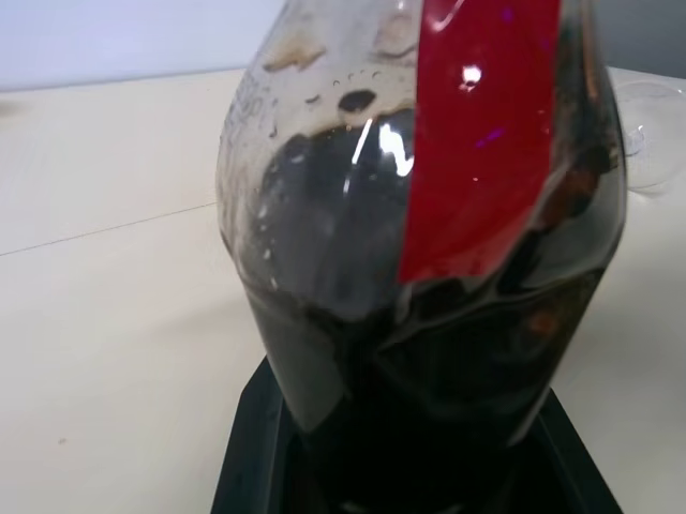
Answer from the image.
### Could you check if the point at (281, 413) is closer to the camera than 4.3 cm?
No.

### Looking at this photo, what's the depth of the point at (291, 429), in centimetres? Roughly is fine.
6 cm.

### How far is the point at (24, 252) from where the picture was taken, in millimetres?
234 mm.

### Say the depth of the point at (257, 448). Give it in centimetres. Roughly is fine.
6 cm.

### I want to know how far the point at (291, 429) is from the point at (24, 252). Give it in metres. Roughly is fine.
0.25 m.

